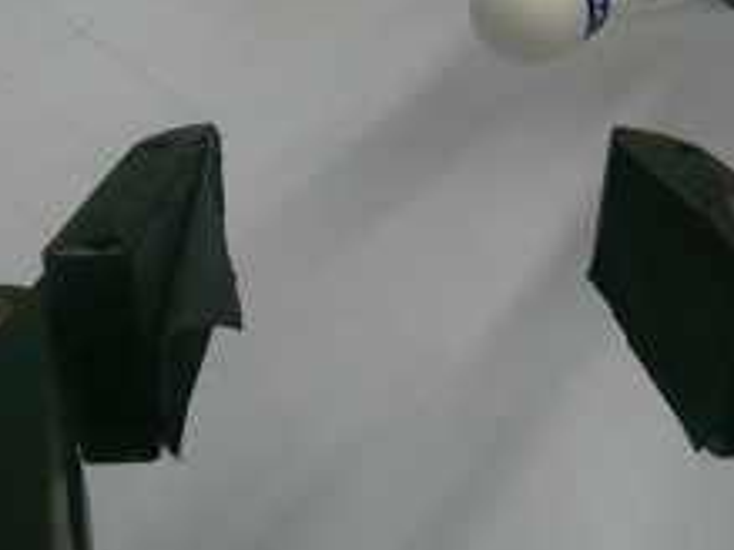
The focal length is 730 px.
Q: Could you work out the distance between the surface at [507, 15] and the surface at [427, 511]? Reply in plain English.
A: ~11.3cm
Q: Length of the straight line joining the surface at [450, 531] and the surface at [18, 115]? Reply in plain English.
A: It's about 17.7cm.
Q: what's the real distance the surface at [591, 447] to the surface at [537, 102]
Reply in plain English.
A: The distance is about 12.1cm.
Q: The surface at [434, 18] and the surface at [507, 15]: which is further from the camera? Reply in plain English.
A: My answer is the surface at [434, 18].
